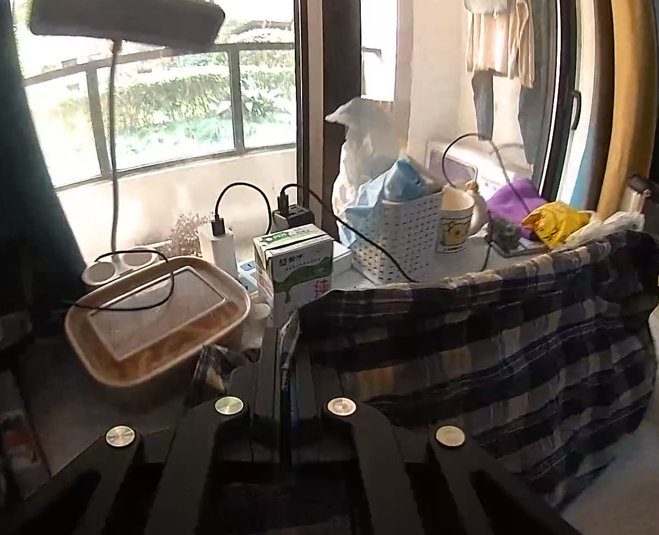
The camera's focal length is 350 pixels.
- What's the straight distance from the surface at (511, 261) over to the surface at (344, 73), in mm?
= 369
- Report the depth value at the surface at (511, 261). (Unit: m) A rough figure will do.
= 0.49
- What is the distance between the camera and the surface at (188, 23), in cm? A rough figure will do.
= 20
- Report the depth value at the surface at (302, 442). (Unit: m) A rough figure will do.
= 0.07
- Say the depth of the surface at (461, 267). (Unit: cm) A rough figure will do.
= 47
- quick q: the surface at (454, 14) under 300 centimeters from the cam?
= yes
